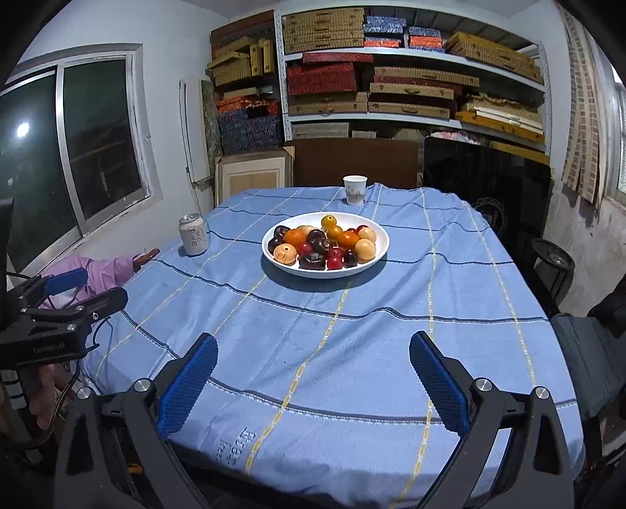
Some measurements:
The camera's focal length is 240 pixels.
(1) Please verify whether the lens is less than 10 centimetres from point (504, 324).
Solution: nope
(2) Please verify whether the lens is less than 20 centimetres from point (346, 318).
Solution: nope
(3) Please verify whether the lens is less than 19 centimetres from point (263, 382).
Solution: nope
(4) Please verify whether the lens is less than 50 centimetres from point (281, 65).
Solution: nope
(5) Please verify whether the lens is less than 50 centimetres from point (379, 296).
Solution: yep
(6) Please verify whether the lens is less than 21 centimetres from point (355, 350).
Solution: nope
